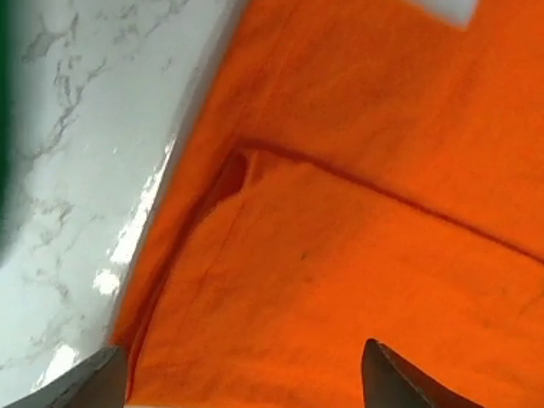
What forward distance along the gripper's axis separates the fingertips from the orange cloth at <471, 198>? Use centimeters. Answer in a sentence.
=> The forward offset of the orange cloth at <471, 198> from the gripper's fingertips along the approach axis is 9.3 centimeters.
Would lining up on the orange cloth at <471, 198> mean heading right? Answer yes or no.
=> Yes.
